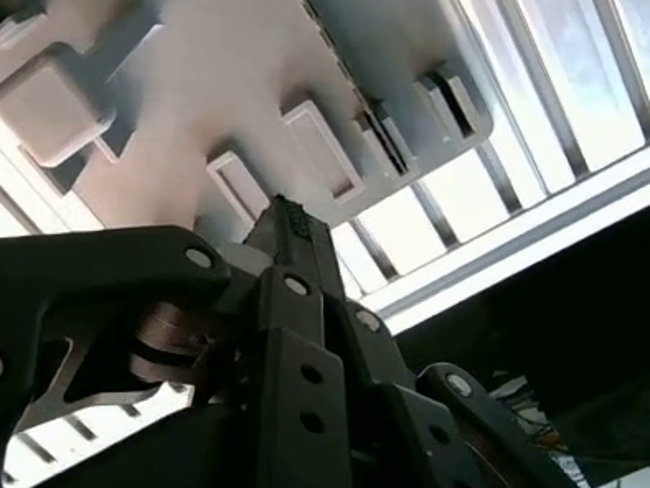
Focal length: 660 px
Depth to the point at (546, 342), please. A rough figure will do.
122 centimetres.
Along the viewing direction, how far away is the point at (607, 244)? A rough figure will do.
131 centimetres.
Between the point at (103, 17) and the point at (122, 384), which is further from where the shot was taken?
The point at (103, 17).
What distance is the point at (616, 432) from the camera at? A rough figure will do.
109 centimetres.
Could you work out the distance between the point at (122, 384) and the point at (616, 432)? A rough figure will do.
114 centimetres.
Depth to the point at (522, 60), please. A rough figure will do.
35 centimetres.
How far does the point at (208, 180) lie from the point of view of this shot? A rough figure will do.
35 centimetres.
